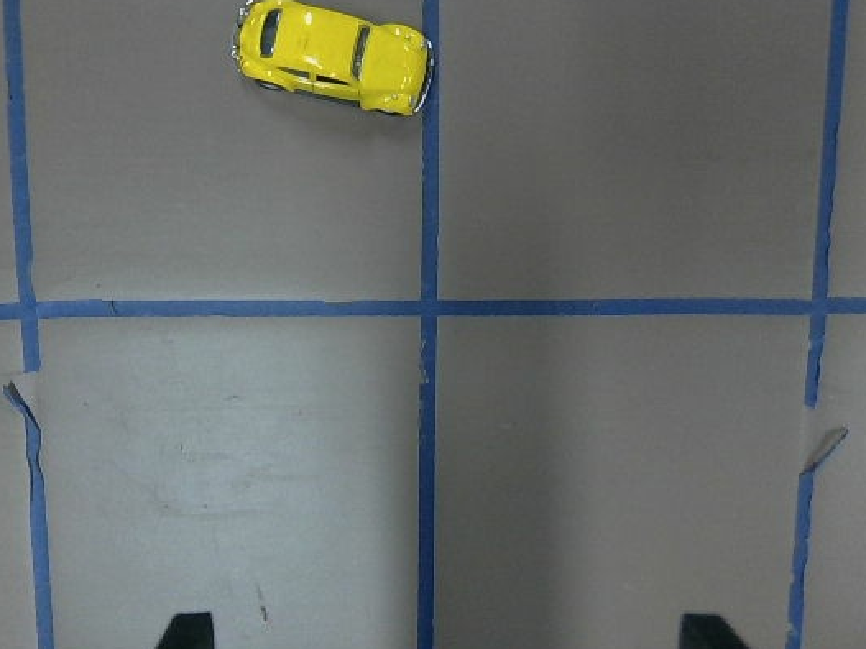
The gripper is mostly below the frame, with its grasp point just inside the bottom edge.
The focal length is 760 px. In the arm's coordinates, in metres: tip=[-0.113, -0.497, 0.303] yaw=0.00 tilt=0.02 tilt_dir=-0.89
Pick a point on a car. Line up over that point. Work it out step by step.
Car: pixel (291, 45)
Spot straight below the gripper: (395, 390)
Error right in the image ≈ -0.056 m
Error up in the image ≈ 0.197 m
Image right, in the arm's axes = (cos(yaw), sin(yaw)) = (cos(0.00), sin(0.00)) = (1.000, 0.000)
Image up, in the arm's axes = (-sin(yaw), cos(yaw)) = (0.000, 1.000)
Move = error right · image right + error up · image up = -0.056 · (1.000, 0.000) + 0.197 · (0.000, 1.000) = (-0.056, 0.197) m
Goal = tip + move = (-0.113, -0.497) + (-0.056, 0.197) = (-0.169, -0.300) m
Length of the move = √((-0.056)² + 0.197²) = 0.205 m
Lined up before moving (within 0.02 m)? 0.205 ≥ 0.02, so no
